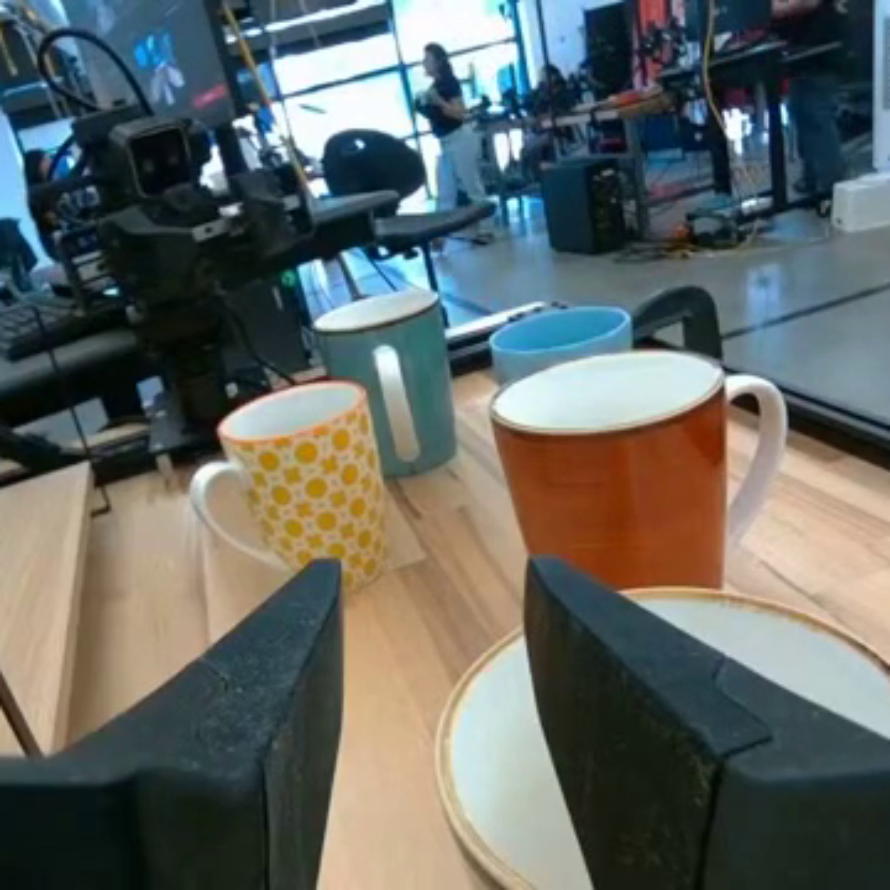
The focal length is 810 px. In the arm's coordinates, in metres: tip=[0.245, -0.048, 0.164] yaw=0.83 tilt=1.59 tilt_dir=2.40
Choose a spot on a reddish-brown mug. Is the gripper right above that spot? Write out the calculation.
Reddish-brown mug: at (611, 419)
Spot straight below the gripper: below the image
Error right in the image ≈ 0.068 m
Error up in the image ≈ 0.198 m
Image right, in the arm's axes = (cos(yaw), sin(yaw)) = (cos(0.83), sin(0.83)) = (0.675, 0.738)
Image up, in the arm's axes = (-sin(yaw), cos(yaw)) = (-0.738, 0.675)
Move = error right × image right + error up × image up = 0.068 × (0.675, 0.738) + 0.198 × (-0.738, 0.675) = (-0.100, 0.184) m
New position = tip + move = (0.245, -0.048) + (-0.100, 0.184) = (0.145, 0.136) m
Distance to move = √((-0.100)² + 0.184²) = 0.209 m
Lined up (within 0.02 m)? 0.209 ≥ 0.02, so no
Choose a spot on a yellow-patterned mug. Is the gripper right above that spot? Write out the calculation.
Yellow-patterned mug: at (300, 443)
Spot straight below the gripper: below the image
Error right in the image ≈ -0.068 m
Error up in the image ≈ 0.298 m
Image right, in the arm's axes = (cos(yaw), sin(yaw)) = (cos(0.83), sin(0.83)) = (0.675, 0.738)
Image up, in the arm's axes = (-sin(yaw), cos(yaw)) = (-0.738, 0.675)
Move = error right × image right + error up × image up = -0.068 × (0.675, 0.738) + 0.298 × (-0.738, 0.675) = (-0.266, 0.151) m
New position = tip + move = (0.245, -0.048) + (-0.266, 0.151) = (-0.021, 0.103) m
Distance to move = √((-0.266)² + 0.151²) = 0.306 m
Lined up (within 0.02 m)? 0.306 ≥ 0.02, so no
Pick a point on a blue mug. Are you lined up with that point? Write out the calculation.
Blue mug: at (589, 334)
Spot straight below the gripper: below the image
Error right in the image ≈ 0.109 m
Error up in the image ≈ 0.406 m
Image right, in the arm's axes = (cos(yaw), sin(yaw)) = (cos(0.83), sin(0.83)) = (0.675, 0.738)
Image up, in the arm's axes = (-sin(yaw), cos(yaw)) = (-0.738, 0.675)
Move = error right × image right + error up × image up = 0.109 × (0.675, 0.738) + 0.406 × (-0.738, 0.675) = (-0.226, 0.354) m
New position = tip + move = (0.245, -0.048) + (-0.226, 0.354) = (0.019, 0.306) m
Distance to move = √((-0.226)² + 0.354²) = 0.420 m
Lined up (within 0.02 m)? 0.420 ≥ 0.02, so no
